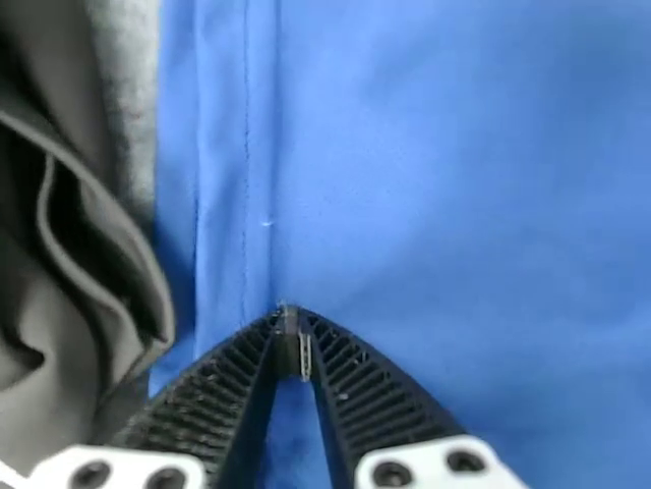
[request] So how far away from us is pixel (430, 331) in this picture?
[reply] about 4.8in
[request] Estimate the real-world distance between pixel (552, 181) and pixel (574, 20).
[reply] about 1.5in
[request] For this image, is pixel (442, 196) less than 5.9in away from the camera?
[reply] yes
